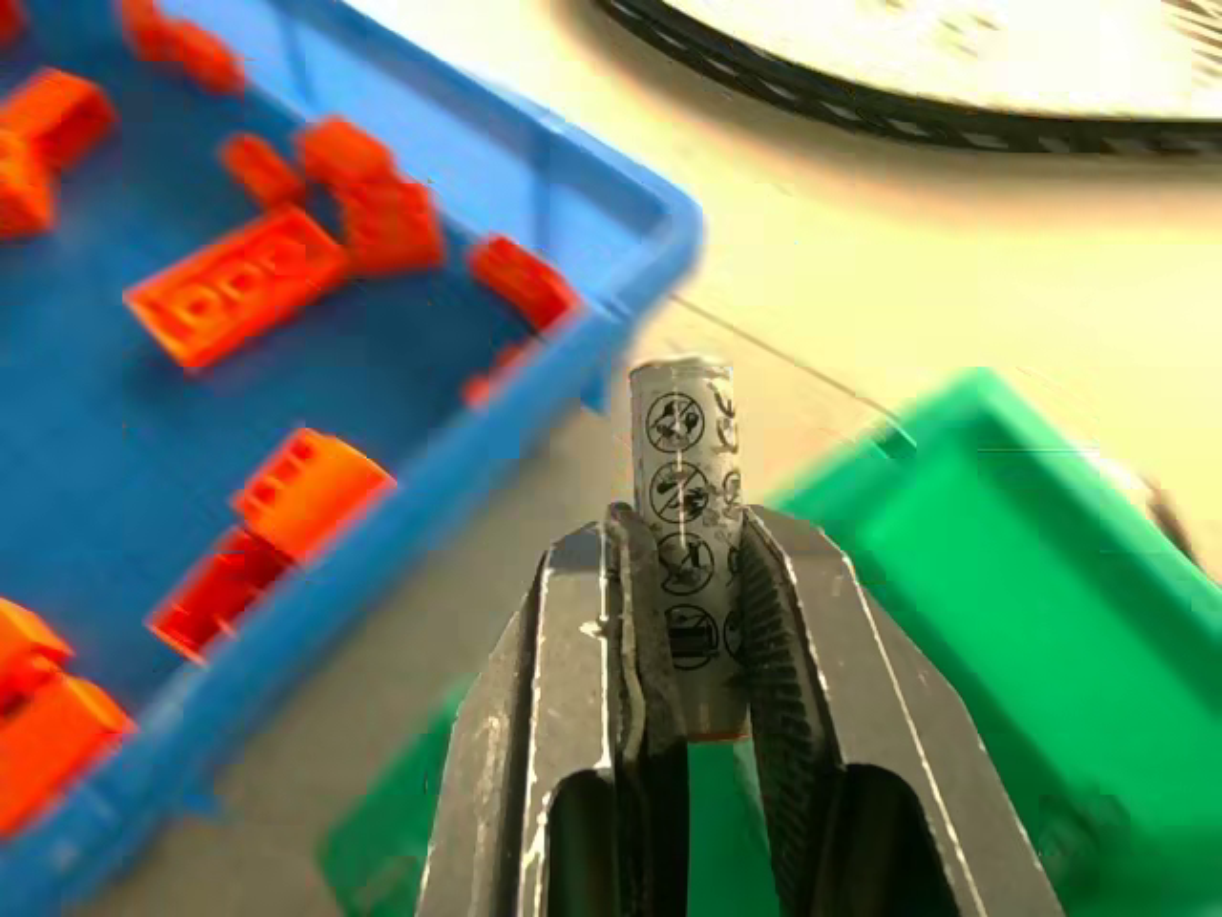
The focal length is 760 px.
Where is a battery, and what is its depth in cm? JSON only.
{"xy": [684, 428], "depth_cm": 9.2}
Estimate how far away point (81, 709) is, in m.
0.17
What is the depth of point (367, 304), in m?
0.24
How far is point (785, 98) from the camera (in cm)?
30.4
